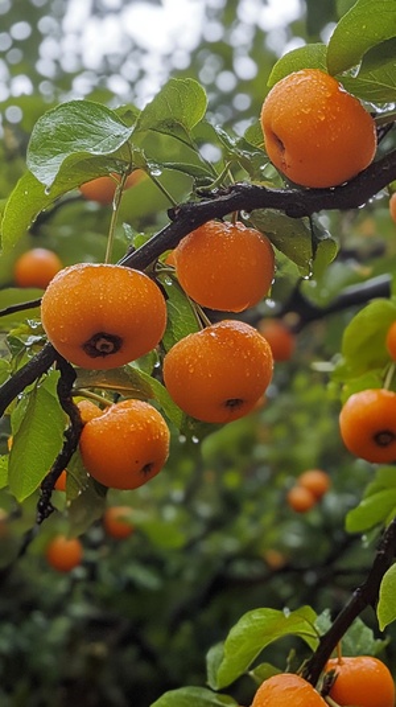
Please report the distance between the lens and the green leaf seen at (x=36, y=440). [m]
About 0.641 m.
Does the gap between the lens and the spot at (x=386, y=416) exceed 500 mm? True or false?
True.
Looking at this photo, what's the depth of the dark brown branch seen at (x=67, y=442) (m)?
The dark brown branch seen at (x=67, y=442) sits about 0.681 m away.
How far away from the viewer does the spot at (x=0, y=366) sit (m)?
Its depth is about 0.653 m.
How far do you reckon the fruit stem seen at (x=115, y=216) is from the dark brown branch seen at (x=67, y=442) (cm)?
13.1 cm or so.
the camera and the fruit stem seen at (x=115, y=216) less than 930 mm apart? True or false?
True.
